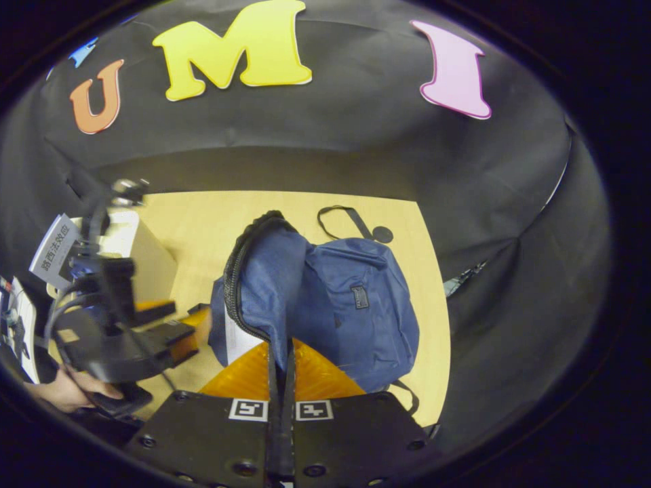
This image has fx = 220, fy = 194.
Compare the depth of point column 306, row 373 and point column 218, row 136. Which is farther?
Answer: point column 218, row 136
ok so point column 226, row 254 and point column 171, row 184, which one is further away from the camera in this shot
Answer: point column 171, row 184
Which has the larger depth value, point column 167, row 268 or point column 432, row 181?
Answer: point column 432, row 181
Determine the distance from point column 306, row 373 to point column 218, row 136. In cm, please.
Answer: 56.7
